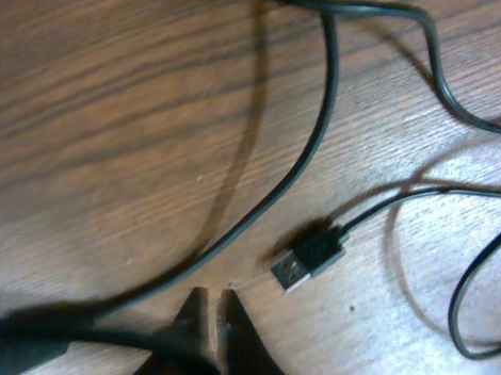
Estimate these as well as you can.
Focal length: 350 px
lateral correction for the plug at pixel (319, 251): right
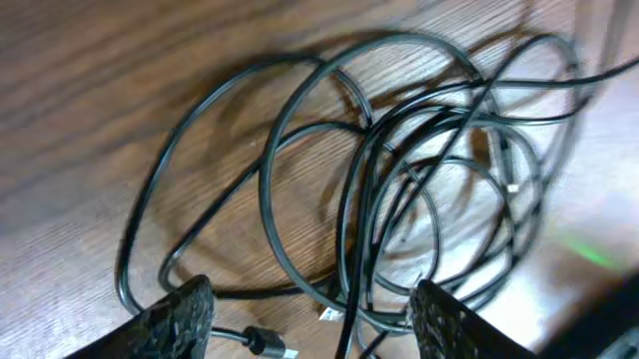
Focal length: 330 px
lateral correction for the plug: left
